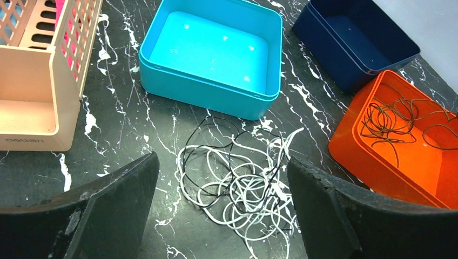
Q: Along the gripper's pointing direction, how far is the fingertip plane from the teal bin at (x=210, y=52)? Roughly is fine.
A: 26 cm
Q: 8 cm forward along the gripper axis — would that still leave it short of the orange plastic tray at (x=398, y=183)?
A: no
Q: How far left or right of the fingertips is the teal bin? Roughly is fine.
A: left 2 cm
